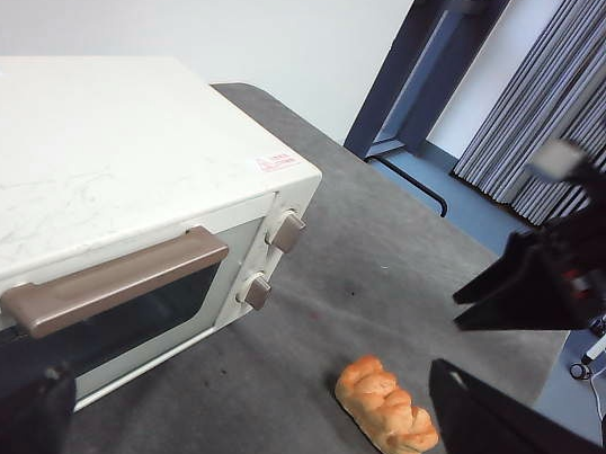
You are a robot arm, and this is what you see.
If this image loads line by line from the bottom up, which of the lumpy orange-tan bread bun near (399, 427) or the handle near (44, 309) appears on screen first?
the lumpy orange-tan bread bun
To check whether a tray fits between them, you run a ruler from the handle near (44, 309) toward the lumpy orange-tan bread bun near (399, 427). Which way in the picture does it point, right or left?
right
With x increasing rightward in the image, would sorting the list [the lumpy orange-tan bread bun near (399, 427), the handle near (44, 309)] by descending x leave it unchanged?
yes
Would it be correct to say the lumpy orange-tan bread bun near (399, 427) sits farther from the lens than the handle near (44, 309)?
yes
